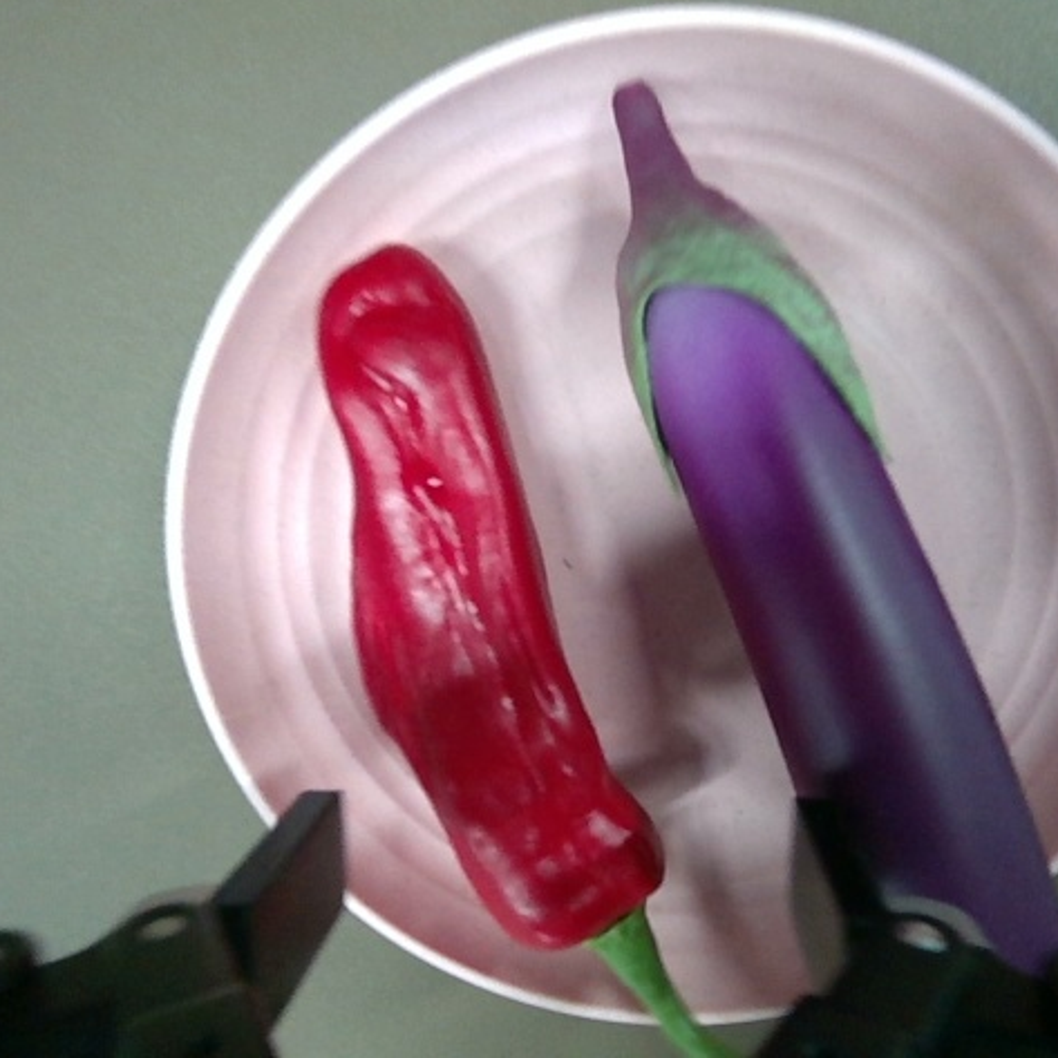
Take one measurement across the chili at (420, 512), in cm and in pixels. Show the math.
Real span ≈ 13.1 cm
Edges: (336, 280), (577, 942)
Span in the image = sqrt((577 - 336)^2 + (942 - 280)^2) = 705 px
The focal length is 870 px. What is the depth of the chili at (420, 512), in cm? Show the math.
Distance = focal length * real span / span in the image = 870 * 13.1 / 705 = 16.2 cm
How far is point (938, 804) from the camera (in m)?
0.135
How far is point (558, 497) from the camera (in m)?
0.184
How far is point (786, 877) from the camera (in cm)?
19.8
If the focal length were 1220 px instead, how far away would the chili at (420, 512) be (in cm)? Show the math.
Distance = focal length * real span / span in the image = 1220 * 13.1 / 705 = 22.7 cm
